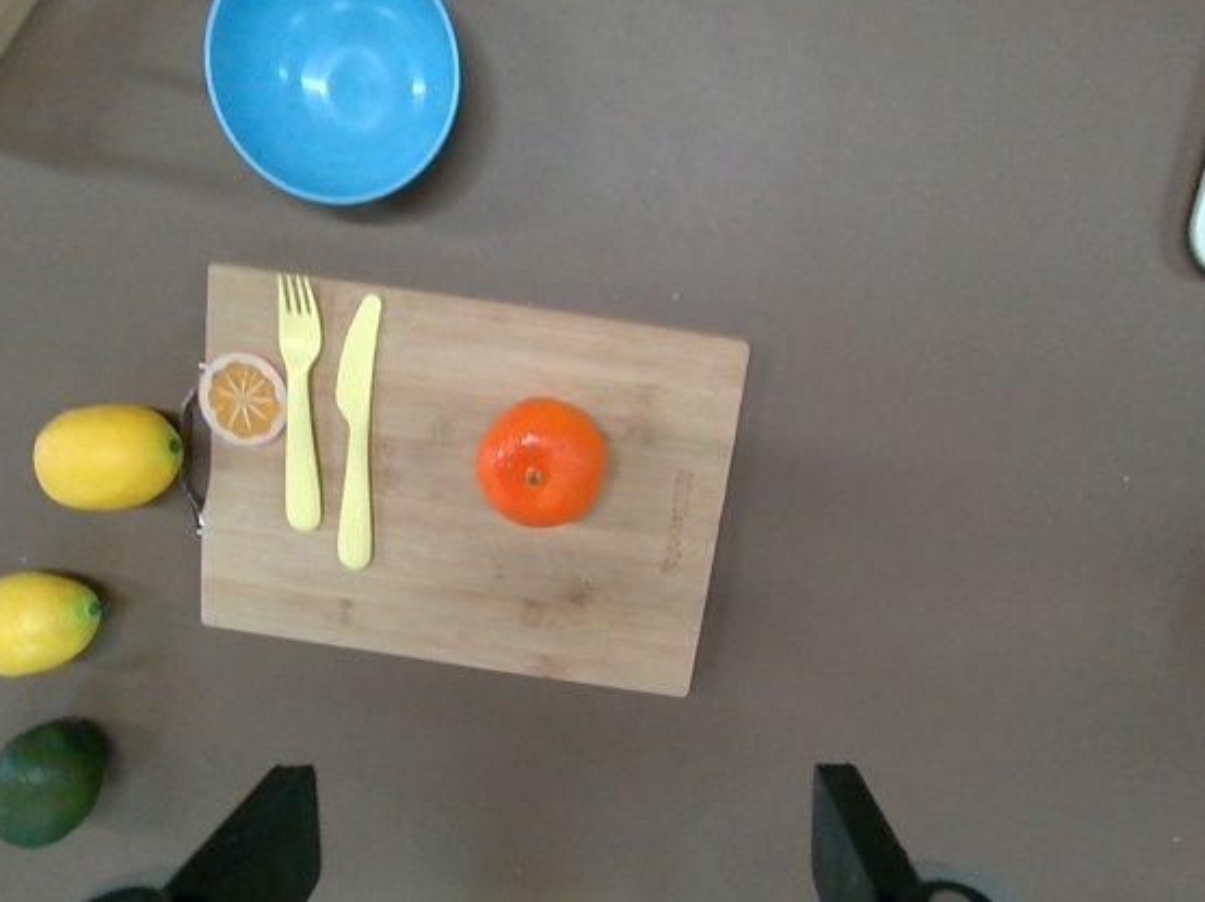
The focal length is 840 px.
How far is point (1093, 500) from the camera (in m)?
0.529
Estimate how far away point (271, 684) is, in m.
0.572
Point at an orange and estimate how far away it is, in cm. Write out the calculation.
Location: (539, 457)
Opposite edges: (512, 520), (570, 404)
Apparent span = sqrt((570 - 512)^2 + (520 - 404)^2) = 130 px
Physical span: about 7.4 cm
Distance from the camera = focal length * physical span / apparent span = 840 * 7.4 / 130 = 47.8 cm
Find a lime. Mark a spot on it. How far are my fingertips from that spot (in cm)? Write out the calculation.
Where the fingertips would meet: at (568, 782), depth: about 16.4 cm
Lime: at (48, 768), depth: about 53.4 cm
Ahead = object depth - fingertip depth = 53.4 - 16.4 = 37.0 cm
Right of the fingertips: about -35.8 cm
Down from the fingertips: about 13.3 cm
Distance = sqrt(ahead^2 + right^2 + down^2) = sqrt(37.0^2 + (-35.8)^2 + 13.3^2) = 53.2 cm
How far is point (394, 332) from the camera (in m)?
0.504
